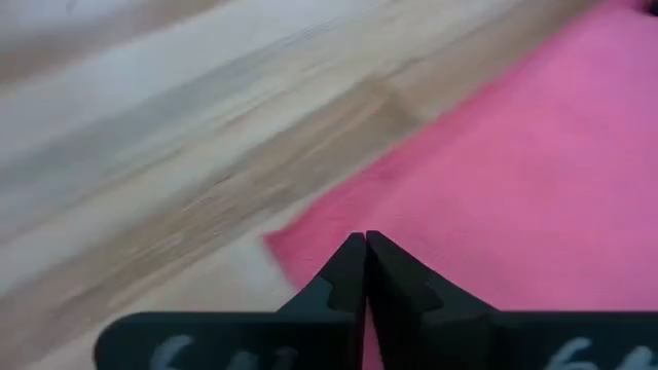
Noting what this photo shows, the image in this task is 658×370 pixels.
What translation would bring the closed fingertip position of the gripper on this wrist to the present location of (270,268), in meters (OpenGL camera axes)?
(-0.033, -0.011, -0.016)

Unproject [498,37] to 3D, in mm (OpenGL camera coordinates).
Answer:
(97, 88, -193)

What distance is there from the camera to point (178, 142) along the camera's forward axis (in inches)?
5.86

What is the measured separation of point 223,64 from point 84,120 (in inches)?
2.74

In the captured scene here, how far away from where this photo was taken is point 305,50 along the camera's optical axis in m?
0.180

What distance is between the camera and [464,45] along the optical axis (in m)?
0.188

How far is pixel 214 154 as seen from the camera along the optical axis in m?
0.147

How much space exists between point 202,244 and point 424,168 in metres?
0.098

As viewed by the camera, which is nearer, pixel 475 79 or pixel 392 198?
pixel 392 198

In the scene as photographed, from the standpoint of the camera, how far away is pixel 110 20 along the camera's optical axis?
184 millimetres

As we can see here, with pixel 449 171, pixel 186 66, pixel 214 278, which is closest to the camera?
pixel 214 278

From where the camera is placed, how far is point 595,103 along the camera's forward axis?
0.172 metres

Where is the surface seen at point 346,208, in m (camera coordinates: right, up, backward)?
(0.006, -0.008, -0.138)

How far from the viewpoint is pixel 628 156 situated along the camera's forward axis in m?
0.158

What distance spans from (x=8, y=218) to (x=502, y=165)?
0.676ft

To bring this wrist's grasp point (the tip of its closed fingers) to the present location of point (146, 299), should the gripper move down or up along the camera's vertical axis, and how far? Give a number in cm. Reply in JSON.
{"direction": "down", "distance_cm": 2.1}

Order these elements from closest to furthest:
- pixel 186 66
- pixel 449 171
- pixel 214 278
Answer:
1. pixel 214 278
2. pixel 449 171
3. pixel 186 66

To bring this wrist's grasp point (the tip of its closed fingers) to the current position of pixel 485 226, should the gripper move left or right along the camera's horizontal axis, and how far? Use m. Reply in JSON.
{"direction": "right", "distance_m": 0.054}

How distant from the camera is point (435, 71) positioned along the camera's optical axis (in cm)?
17.7

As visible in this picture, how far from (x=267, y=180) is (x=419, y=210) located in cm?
6.5

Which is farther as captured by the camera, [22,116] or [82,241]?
[22,116]

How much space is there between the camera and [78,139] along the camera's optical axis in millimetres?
147

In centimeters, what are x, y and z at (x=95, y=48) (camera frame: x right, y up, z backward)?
(-12.5, 7.3, -17.3)

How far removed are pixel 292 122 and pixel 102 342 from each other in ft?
0.427

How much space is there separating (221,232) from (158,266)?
0.025 m

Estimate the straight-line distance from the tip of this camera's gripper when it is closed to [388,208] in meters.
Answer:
0.034

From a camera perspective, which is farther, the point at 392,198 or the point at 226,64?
the point at 226,64
